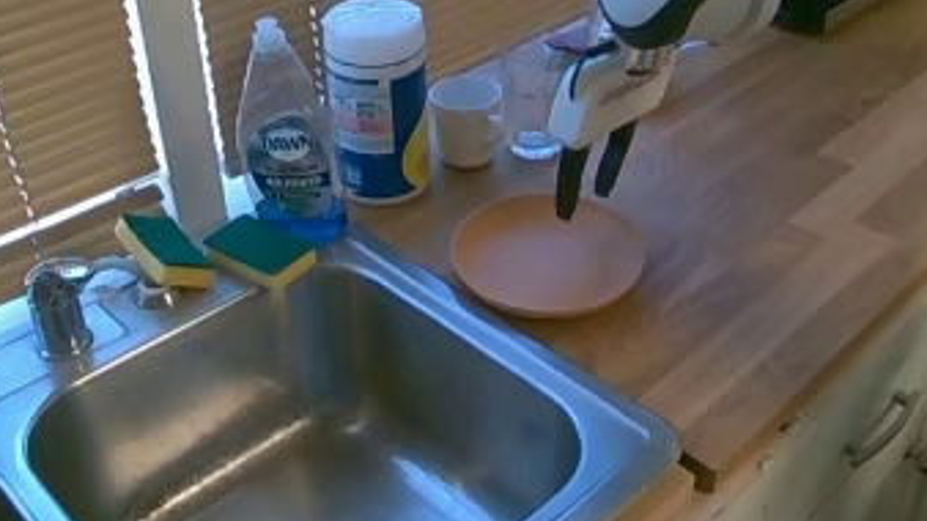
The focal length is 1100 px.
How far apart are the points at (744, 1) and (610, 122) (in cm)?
19.6
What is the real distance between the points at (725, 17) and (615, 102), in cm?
17.0
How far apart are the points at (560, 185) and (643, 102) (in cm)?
12.6
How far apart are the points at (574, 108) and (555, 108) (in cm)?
2.0
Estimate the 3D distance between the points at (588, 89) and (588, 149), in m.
0.087
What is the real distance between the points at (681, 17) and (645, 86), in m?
0.240
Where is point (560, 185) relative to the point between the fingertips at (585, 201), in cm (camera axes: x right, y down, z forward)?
-3.0, -2.0, -5.2
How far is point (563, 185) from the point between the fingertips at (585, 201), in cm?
6.4
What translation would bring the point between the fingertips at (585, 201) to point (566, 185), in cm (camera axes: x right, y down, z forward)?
-2.5, -2.0, -5.6
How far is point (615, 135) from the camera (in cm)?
116.3
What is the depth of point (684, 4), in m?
0.883
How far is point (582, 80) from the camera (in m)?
1.018
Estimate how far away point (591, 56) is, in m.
1.015
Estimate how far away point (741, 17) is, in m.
0.955
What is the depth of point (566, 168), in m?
1.092
